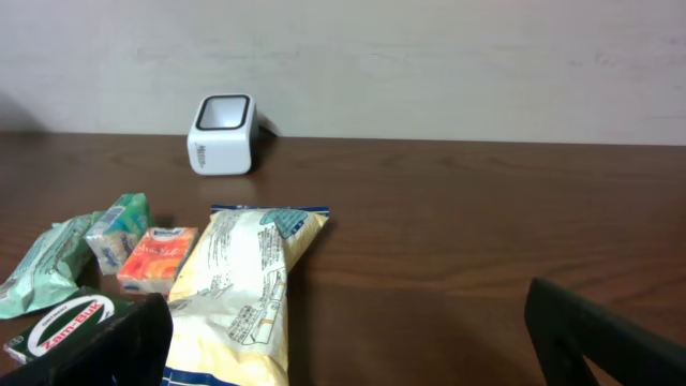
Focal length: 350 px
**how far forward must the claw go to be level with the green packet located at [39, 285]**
About 0.16 m, forward only.

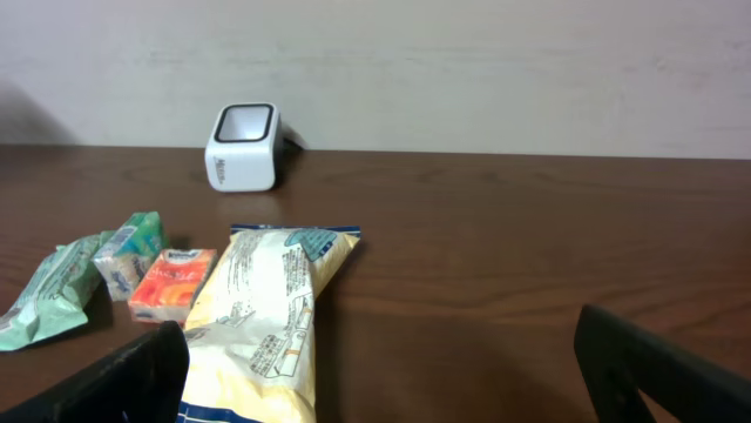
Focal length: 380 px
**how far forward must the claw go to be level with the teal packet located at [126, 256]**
About 0.20 m, forward only.

